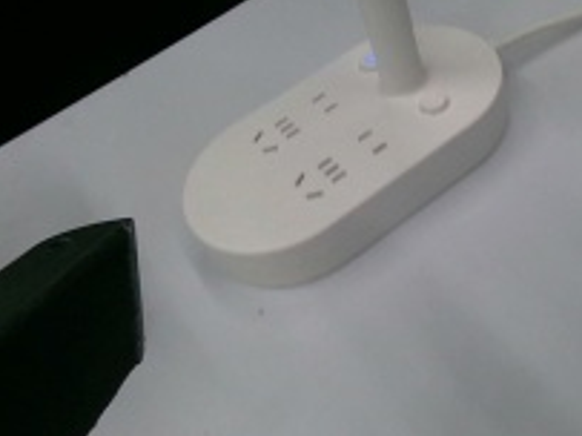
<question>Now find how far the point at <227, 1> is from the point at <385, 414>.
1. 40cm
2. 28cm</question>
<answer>1. 40cm</answer>
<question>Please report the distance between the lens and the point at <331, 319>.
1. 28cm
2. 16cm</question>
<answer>1. 28cm</answer>
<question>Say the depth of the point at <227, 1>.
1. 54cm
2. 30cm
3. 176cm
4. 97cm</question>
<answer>1. 54cm</answer>
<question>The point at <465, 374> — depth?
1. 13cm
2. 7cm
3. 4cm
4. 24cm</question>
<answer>4. 24cm</answer>
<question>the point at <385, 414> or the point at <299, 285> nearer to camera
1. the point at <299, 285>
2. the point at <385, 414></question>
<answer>2. the point at <385, 414></answer>
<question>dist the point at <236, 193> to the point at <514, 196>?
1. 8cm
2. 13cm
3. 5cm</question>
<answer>2. 13cm</answer>
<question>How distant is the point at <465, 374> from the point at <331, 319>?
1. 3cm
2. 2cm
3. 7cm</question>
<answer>3. 7cm</answer>
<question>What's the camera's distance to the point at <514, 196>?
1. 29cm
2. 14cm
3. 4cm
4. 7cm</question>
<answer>1. 29cm</answer>
